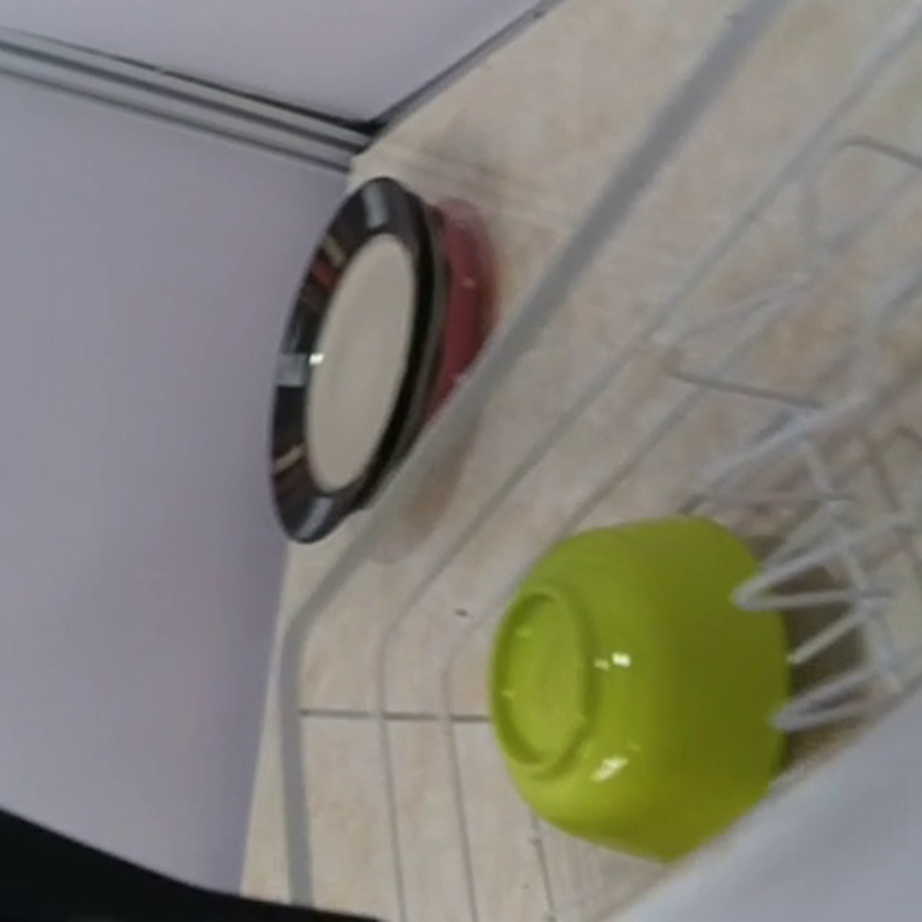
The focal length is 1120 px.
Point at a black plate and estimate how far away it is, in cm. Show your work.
Position in the image: (378, 209)
Edge pixels: (312, 541), (398, 185)
Size in pixels = sqrt((398 - 312)**2 + (541 - 185)**2) = 366 px
Actual size ~ 21.0 cm
Depth = focal length * actual size / size in pixels = 1120 * 21.0 / 366 = 64.3 cm
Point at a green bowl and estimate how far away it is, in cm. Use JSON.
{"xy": [637, 690], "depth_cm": 29.9}
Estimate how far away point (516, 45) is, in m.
0.64
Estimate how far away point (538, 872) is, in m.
0.45
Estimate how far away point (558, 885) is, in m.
0.43
